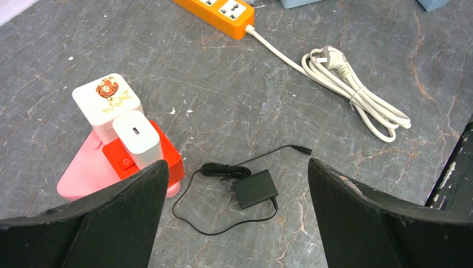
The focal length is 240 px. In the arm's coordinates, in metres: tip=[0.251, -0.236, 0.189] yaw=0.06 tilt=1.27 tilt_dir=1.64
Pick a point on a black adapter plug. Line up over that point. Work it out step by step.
Black adapter plug: pixel (255, 188)
Where the gripper would land: (242, 198)
Offset right in the picture ≈ 0.016 m
Offset up in the picture ≈ 0.012 m
Picture right, in the arm's axes = (cos(yaw), sin(yaw)) = (cos(0.06), sin(0.06)) = (0.998, 0.060)
Picture up, in the arm's axes = (-sin(yaw), cos(yaw)) = (-0.060, 0.998)
Move = offset right · picture right + offset up · picture up = 0.016 · (0.998, 0.060) + 0.012 · (-0.060, 0.998) = (0.015, 0.013) m
New position = tip + move = (0.251, -0.236) + (0.015, 0.013) = (0.266, -0.223) m
Length of the move = √(0.015² + 0.013²) = 0.01985 m
Lined up to begin with (within 0.02 m)? 0.01985 < 0.02, so yes
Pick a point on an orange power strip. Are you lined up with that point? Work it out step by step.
Orange power strip: pixel (228, 14)
Where the gripper would land: (242, 198)
Offset right in the picture ≈ -0.019 m
Offset up in the picture ≈ 0.285 m
Picture right, in the arm's axes = (cos(yaw), sin(yaw)) = (cos(0.06), sin(0.06)) = (0.998, 0.060)
Picture up, in the arm's axes = (-sin(yaw), cos(yaw)) = (-0.060, 0.998)
Move = offset right · picture right + offset up · picture up = -0.019 · (0.998, 0.060) + 0.285 · (-0.060, 0.998) = (-0.036, 0.283) m
New position = tip + move = (0.251, -0.236) + (-0.036, 0.283) = (0.215, 0.047) m
Length of the move = √((-0.036)² + 0.283²) = 0.285 m
Lined up (within 0.02 m)? 0.285 ≥ 0.02, so no
